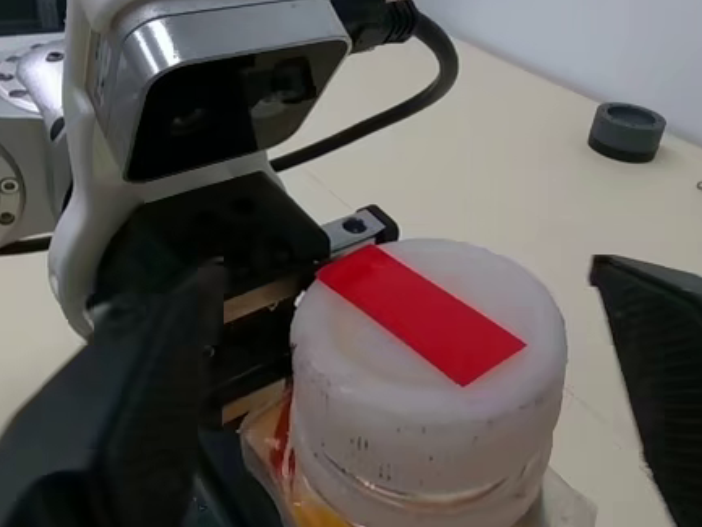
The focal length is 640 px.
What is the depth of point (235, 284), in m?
0.135
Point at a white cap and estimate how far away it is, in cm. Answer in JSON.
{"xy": [430, 462], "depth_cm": 8.9}
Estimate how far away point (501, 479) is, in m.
0.094
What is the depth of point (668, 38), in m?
0.633
